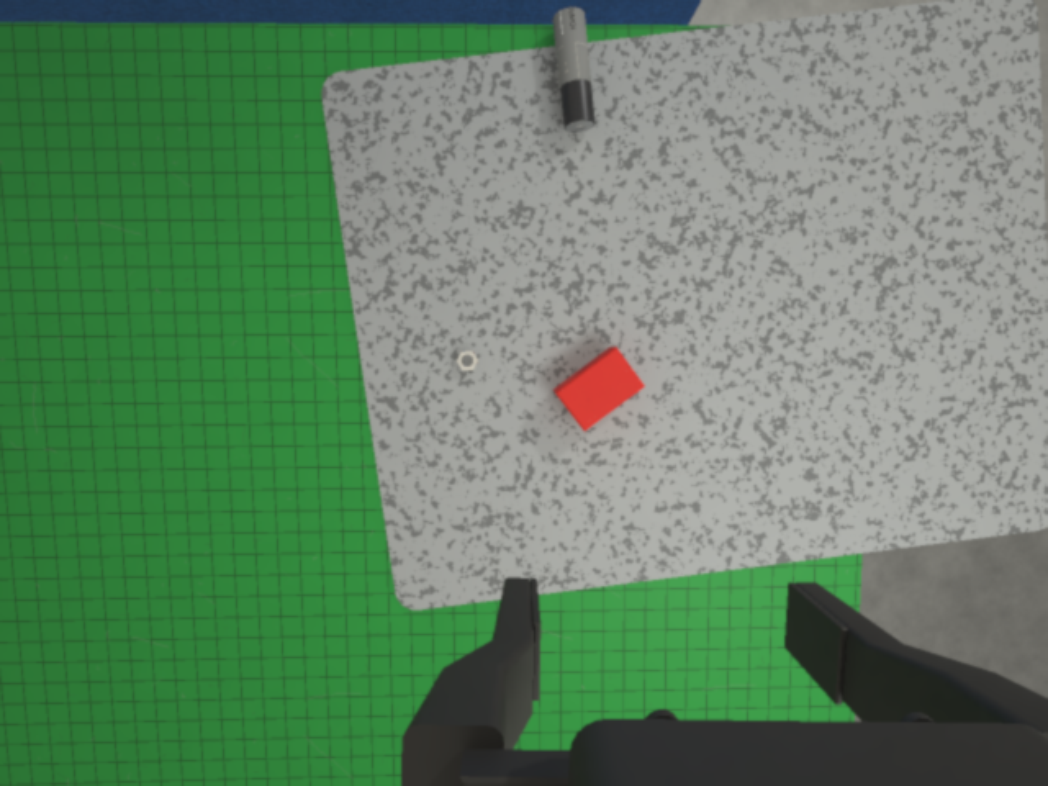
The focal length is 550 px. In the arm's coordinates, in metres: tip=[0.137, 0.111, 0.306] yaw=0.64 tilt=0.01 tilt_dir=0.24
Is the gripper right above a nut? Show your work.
Nut: at (462, 365)
Going straight down, the gripper lands at: (563, 437)
Error right in the picture: about -0.073 m
Error up in the picture: about 0.049 m
Picture right, in the arm's axes = (cos(yaw), sin(yaw)) = (cos(0.64), sin(0.64)) = (0.802, 0.597)
Picture up, in the arm's axes = (-sin(yaw), cos(yaw)) = (-0.597, 0.802)
Move = error right * picture right + error up * picture up = -0.073 * (0.802, 0.597) + 0.049 * (-0.597, 0.802) = (-0.088, -0.004) m
Target = tip + move = (0.137, 0.111) + (-0.088, -0.004) = (0.049, 0.107) m
Distance to move = sqrt((-0.088)^2 + (-0.004)^2) = 0.088 m
Lined up (within 0.02 m)? 0.088 >= 0.02, so no
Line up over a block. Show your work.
Block: at (598, 387)
Going straight down, the gripper lands at: (563, 437)
Error right in the picture: about 0.020 m
Error up in the picture: about 0.039 m
Picture right, in the arm's axes = (cos(yaw), sin(yaw)) = (cos(0.64), sin(0.64)) = (0.802, 0.597)
Picture up, in the arm's axes = (-sin(yaw), cos(yaw)) = (-0.597, 0.802)
Move = error right * picture right + error up * picture up = 0.020 * (0.802, 0.597) + 0.039 * (-0.597, 0.802) = (-0.007, 0.043) m
Target = tip + move = (0.137, 0.111) + (-0.007, 0.043) = (0.130, 0.154) m
Distance to move = sqrt((-0.007)^2 + 0.043^2) = 0.044 m
Lined up before moving (within 0.02 m)? 0.044 >= 0.02, so no
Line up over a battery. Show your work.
Battery: at (573, 69)
Going straight down, the gripper lands at: (563, 437)
Error right in the picture: about -0.003 m
Error up in the picture: about 0.243 m
Picture right, in the arm's axes = (cos(yaw), sin(yaw)) = (cos(0.64), sin(0.64)) = (0.802, 0.597)
Picture up, in the arm's axes = (-sin(yaw), cos(yaw)) = (-0.597, 0.802)
Move = error right * picture right + error up * picture up = -0.003 * (0.802, 0.597) + 0.243 * (-0.597, 0.802) = (-0.147, 0.193) m
Target = tip + move = (0.137, 0.111) + (-0.147, 0.193) = (-0.010, 0.304) m
Distance to move = sqrt((-0.147)^2 + 0.193^2) = 0.243 m
Lined up before moving (within 0.02 m)? 0.243 >= 0.02, so no
